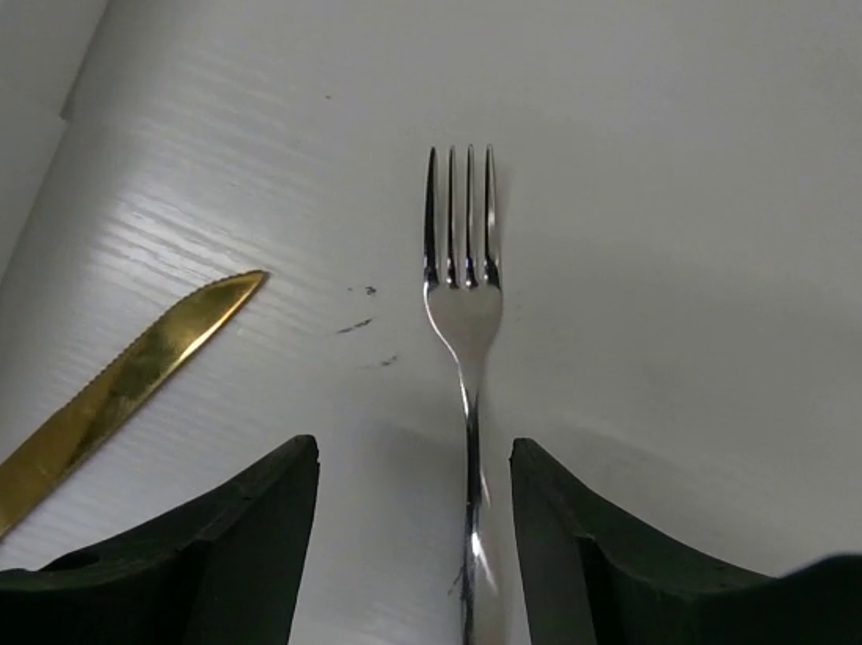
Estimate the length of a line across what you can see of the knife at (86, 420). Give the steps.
Physical size ≈ 1.4 cm
Endpoints: (69, 402), (104, 438)
Size in pixels = √((104 - 69)² + (438 - 402)²) = 50 px
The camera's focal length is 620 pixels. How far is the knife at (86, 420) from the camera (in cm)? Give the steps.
Depth = focal length × physical size / size in pixels = 620 × 1.4 / 50 = 17.4 cm
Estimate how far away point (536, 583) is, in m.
0.114
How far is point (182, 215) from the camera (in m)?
0.176
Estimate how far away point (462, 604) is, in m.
0.195
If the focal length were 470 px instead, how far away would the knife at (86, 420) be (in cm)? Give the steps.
Depth = focal length × physical size / size in pixels = 470 × 1.4 / 50 = 13.2 cm
